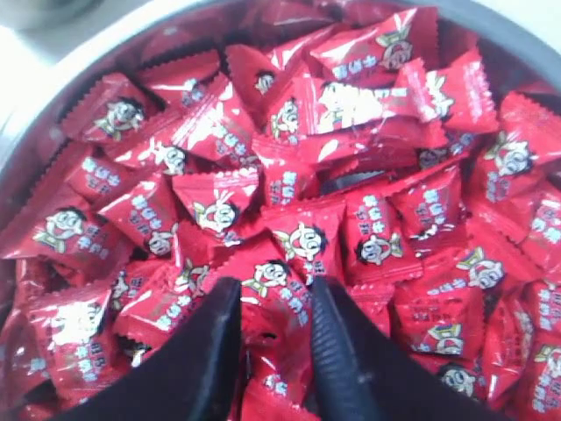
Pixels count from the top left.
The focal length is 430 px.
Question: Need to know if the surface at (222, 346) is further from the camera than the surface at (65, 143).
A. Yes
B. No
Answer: B.

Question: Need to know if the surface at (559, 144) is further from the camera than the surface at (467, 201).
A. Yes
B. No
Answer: B.

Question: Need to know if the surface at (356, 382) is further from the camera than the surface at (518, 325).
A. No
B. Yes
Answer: A.

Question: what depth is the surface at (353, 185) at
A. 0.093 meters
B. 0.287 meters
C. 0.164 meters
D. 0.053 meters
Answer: C.

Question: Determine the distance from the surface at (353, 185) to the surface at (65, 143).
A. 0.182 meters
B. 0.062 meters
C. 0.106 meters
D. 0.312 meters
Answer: C.

